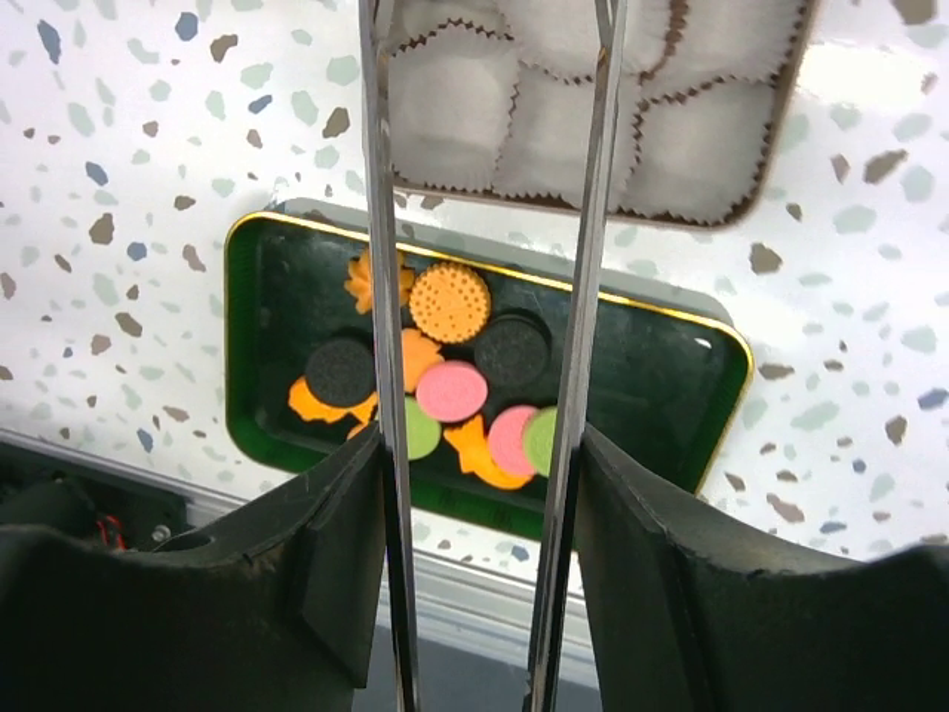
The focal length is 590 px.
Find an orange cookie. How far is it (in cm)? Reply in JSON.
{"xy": [450, 300], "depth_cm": 34.3}
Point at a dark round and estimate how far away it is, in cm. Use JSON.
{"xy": [341, 367], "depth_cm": 36.4}
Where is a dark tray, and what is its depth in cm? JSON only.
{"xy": [670, 374], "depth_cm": 35.2}
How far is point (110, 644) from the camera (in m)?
0.041
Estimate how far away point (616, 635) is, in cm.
9.8
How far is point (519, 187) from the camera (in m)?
0.305
